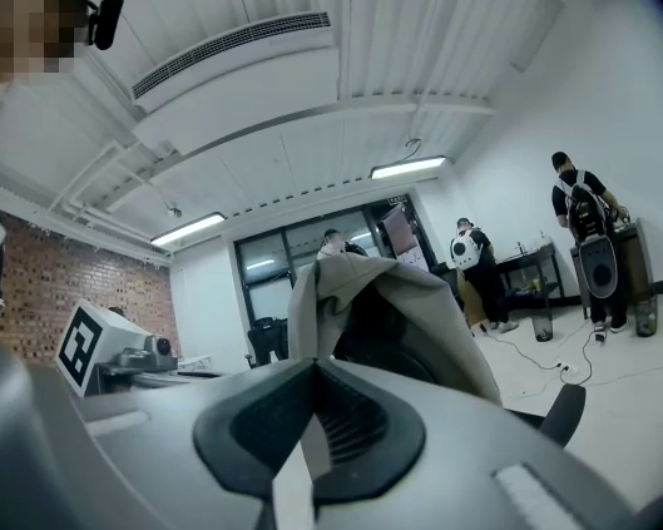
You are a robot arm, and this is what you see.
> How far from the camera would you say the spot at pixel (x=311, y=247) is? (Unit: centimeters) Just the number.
339.5
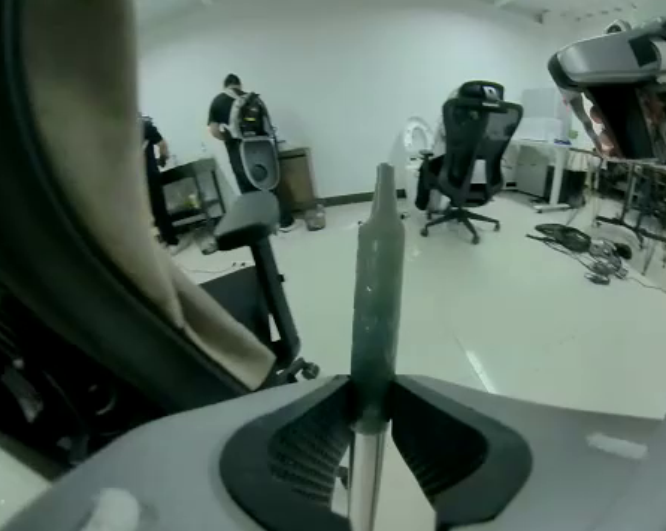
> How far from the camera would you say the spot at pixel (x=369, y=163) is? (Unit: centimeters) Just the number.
255.1
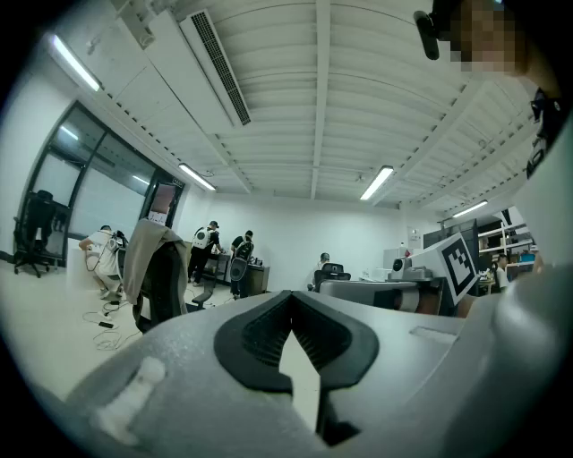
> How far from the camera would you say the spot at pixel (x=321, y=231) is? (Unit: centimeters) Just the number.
338.3
